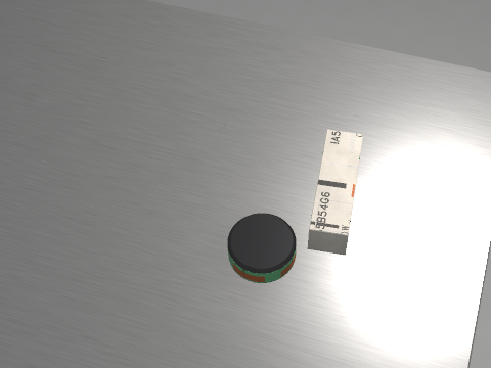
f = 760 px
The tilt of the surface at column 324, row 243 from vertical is 0°.
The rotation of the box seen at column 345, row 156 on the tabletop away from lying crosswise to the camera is 79°.
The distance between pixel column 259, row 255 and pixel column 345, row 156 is 17.4 centimeters.
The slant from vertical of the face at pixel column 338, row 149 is 90°.
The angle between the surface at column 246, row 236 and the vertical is 90°.
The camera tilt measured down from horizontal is 56°.
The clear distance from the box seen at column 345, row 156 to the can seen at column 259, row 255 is 1.5 centimeters.
